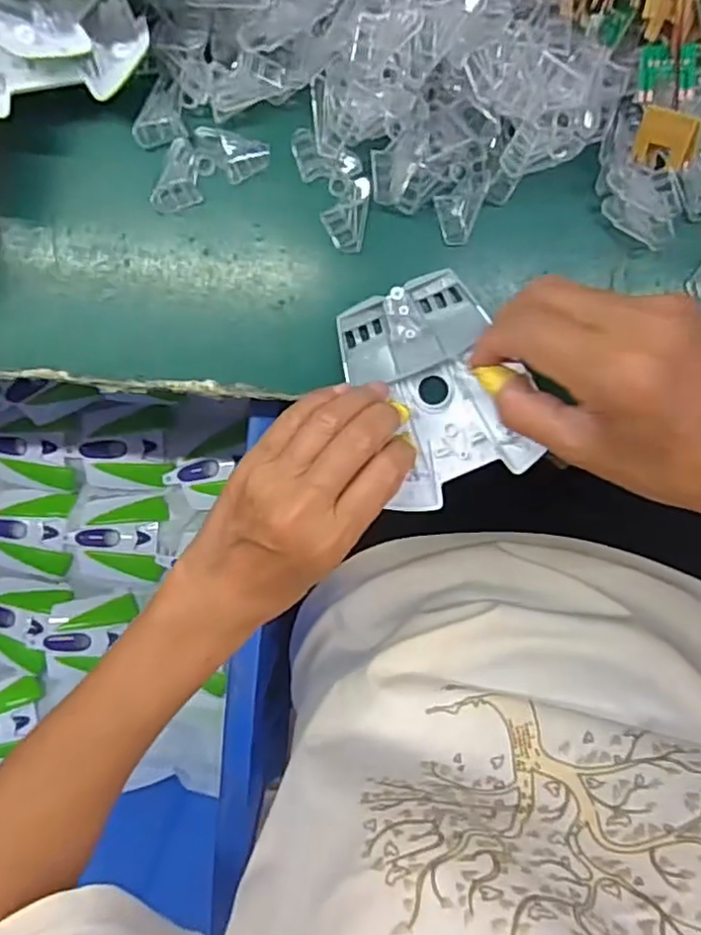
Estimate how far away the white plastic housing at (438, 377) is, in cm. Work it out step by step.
Edges: (353, 305), (439, 509)
Real size ≈ 11.5 cm
Size in pixels = √((439 − 353)² + (509 − 305)²) = 221 px
Focal length ≈ 640 px
Distance = focal length × real size / size in pixels = 640 × 11.5 / 221 = 33.3 cm
